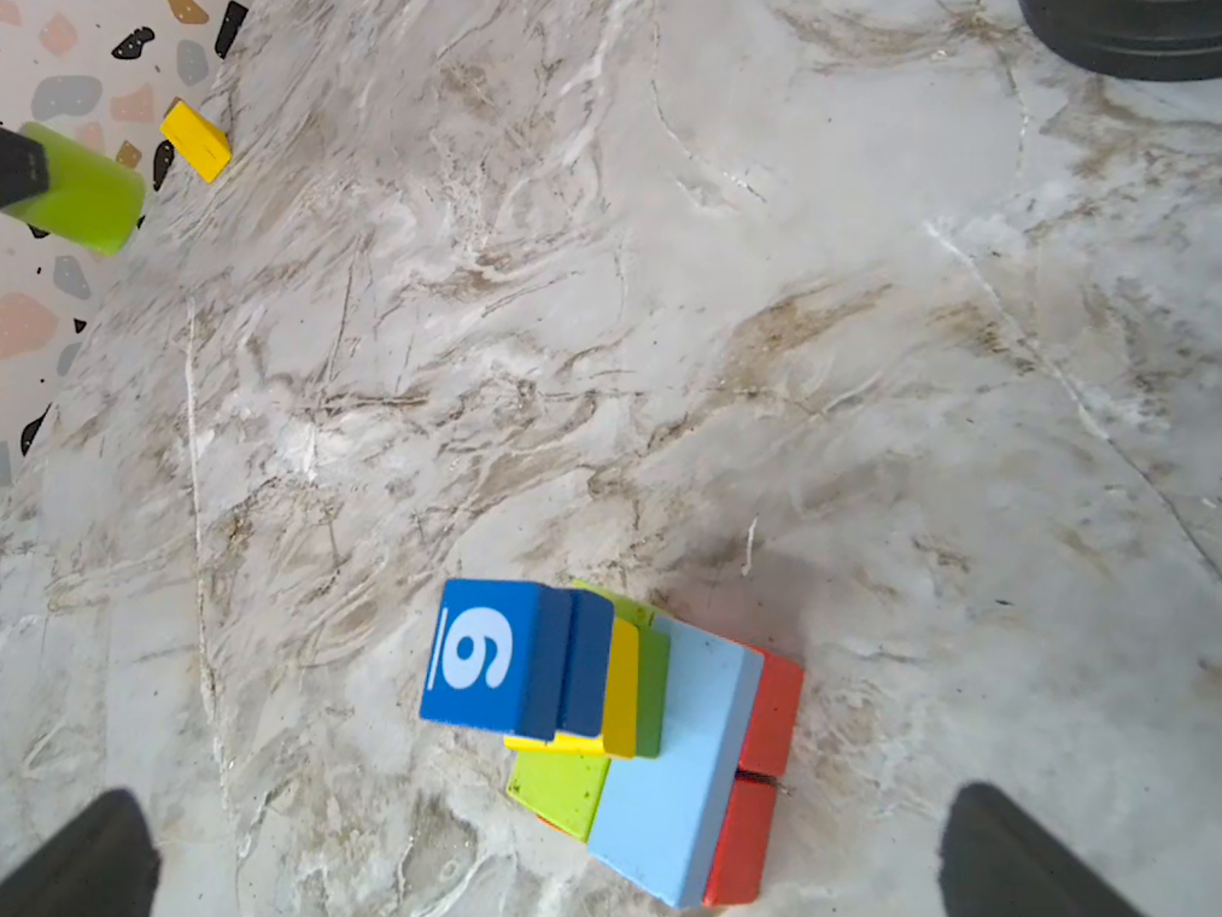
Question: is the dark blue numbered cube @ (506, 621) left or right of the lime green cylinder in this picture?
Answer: right

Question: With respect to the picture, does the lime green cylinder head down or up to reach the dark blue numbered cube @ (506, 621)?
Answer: down

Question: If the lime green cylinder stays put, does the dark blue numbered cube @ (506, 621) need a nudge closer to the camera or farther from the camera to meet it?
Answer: farther

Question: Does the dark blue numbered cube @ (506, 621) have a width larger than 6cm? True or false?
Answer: false

